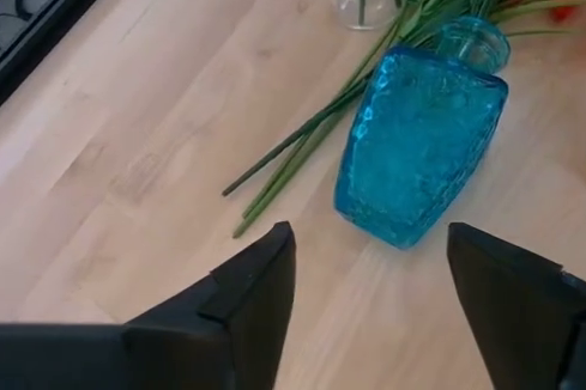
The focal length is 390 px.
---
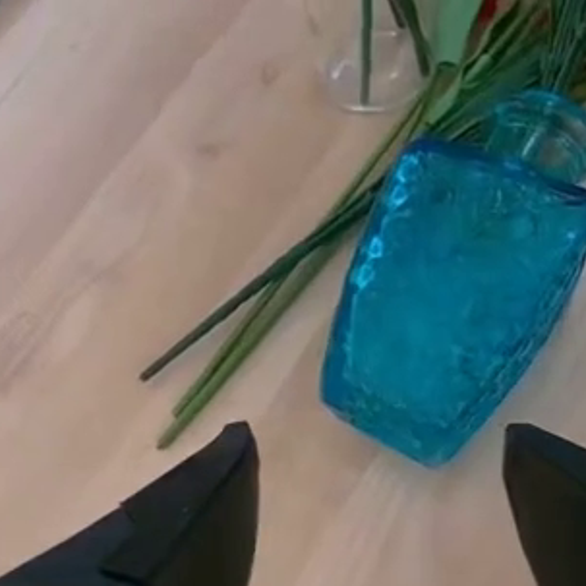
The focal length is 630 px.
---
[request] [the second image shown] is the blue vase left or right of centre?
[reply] Right.
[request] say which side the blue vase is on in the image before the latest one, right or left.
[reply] Right.
